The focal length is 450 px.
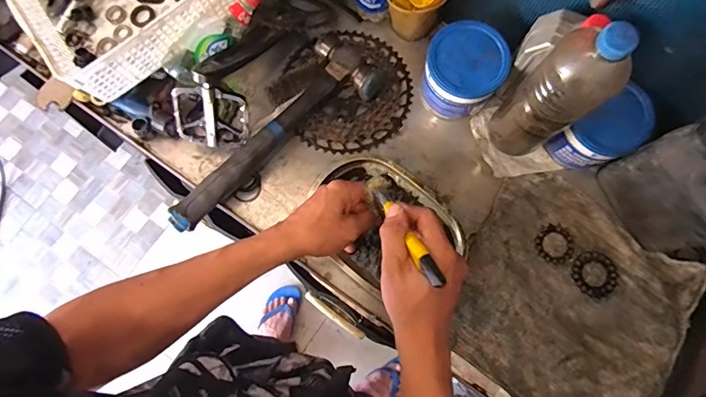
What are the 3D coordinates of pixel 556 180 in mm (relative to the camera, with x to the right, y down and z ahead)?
(285, -25, 625)

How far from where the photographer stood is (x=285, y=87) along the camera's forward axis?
625 mm

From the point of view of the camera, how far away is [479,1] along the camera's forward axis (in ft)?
1.965

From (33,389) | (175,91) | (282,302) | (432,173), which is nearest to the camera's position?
(33,389)

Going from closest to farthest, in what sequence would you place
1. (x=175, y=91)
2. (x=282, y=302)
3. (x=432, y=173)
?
(x=175, y=91)
(x=432, y=173)
(x=282, y=302)

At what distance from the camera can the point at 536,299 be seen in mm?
589

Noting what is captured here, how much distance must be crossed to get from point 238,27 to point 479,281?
47.7 centimetres

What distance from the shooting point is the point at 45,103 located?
2.106ft

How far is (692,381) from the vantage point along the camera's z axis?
1.683ft

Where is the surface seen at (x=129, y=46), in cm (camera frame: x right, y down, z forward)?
(-27.3, -18.6, 54.6)

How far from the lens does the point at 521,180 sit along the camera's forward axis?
62.5 centimetres

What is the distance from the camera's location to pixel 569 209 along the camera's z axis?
62.5 cm

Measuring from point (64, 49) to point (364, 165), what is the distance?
0.436 metres

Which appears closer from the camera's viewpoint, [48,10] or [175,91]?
[175,91]

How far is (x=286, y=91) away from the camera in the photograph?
62.7 cm

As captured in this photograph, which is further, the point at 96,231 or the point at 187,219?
the point at 96,231

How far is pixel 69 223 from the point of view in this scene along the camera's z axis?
1.471 meters

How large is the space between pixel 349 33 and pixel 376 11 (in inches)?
2.06

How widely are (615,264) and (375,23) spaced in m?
0.482

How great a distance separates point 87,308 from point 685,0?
2.082 ft

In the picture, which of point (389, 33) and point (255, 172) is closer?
point (255, 172)

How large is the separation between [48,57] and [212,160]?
230mm

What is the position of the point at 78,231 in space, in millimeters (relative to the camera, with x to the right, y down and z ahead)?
(-905, 107, 1473)
